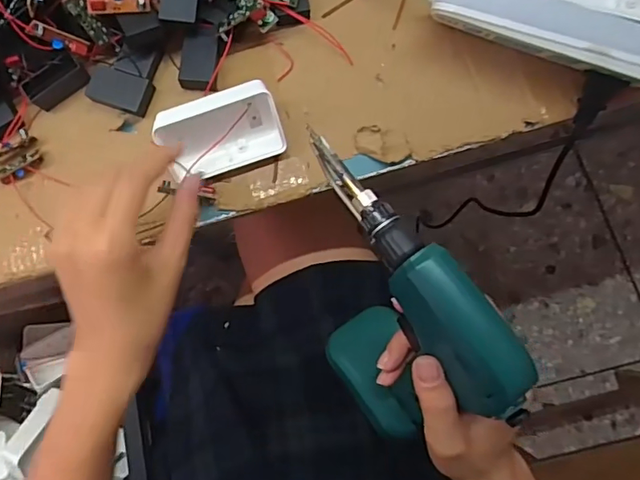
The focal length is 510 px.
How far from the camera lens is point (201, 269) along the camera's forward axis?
3.630 feet

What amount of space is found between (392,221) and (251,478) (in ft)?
1.000

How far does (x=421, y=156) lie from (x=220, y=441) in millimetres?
324

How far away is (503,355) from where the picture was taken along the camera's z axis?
0.266 m

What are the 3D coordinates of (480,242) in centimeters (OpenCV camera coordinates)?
(33.9, 0.0, 115.5)

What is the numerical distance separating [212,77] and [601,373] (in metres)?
1.036

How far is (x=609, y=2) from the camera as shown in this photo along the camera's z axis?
0.408 meters

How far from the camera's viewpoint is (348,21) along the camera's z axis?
1.363ft

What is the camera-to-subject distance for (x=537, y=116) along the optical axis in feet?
1.298

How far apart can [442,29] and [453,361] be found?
0.263 m

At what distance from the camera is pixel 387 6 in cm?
41.6

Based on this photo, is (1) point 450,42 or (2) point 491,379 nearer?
(2) point 491,379

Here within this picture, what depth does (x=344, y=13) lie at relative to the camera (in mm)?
416

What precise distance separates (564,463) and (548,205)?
0.559m

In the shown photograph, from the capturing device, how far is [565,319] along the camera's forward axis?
111.1 centimetres

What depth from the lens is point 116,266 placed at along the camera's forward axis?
0.278m

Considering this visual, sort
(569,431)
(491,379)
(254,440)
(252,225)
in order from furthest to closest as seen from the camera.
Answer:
(569,431)
(252,225)
(254,440)
(491,379)

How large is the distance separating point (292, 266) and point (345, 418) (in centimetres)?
15.0

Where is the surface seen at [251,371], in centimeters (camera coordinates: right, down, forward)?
(-6.9, 12.7, 51.3)

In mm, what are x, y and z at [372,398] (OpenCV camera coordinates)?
(36, 115, 395)

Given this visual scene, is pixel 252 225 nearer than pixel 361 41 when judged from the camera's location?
No

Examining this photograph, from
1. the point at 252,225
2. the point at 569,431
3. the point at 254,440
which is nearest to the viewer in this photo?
the point at 254,440

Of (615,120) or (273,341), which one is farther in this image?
(615,120)
